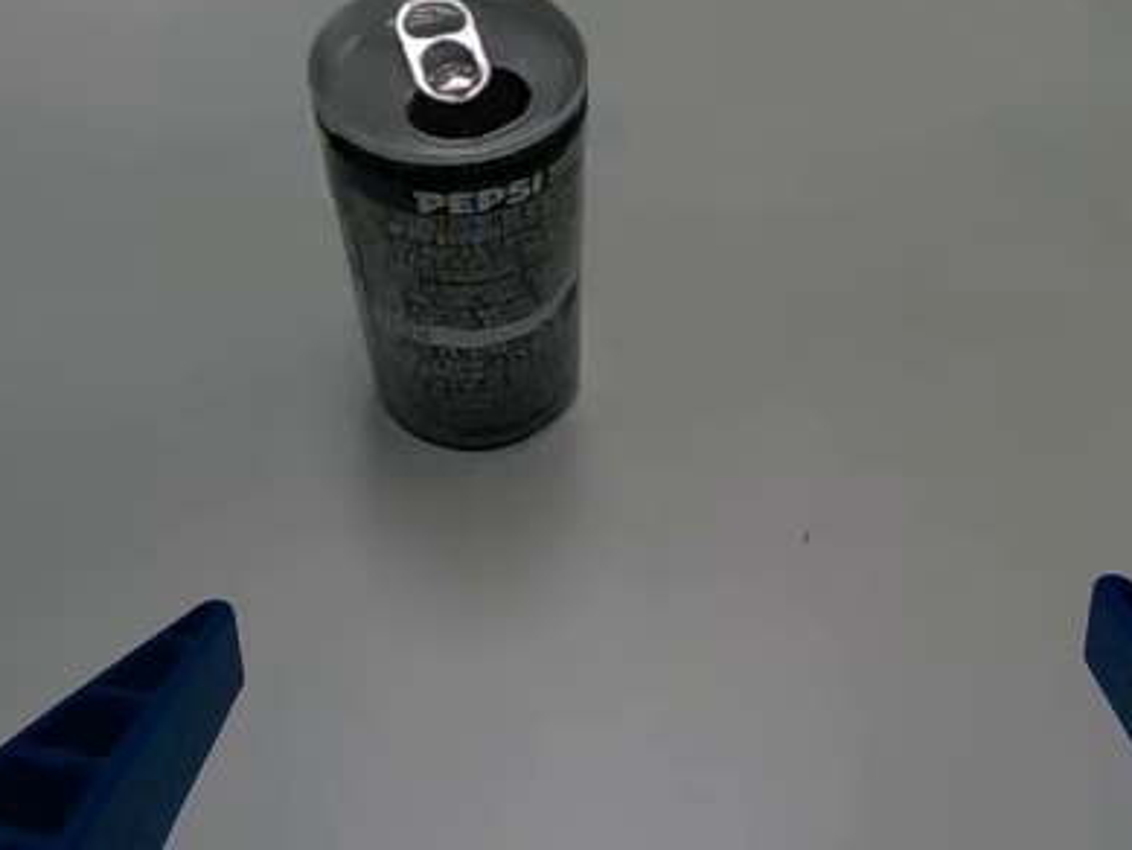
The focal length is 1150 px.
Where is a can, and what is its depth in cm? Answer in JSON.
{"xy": [452, 147], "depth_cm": 20.4}
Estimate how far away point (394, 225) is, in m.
0.215
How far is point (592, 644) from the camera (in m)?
0.249
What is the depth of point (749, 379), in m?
0.297
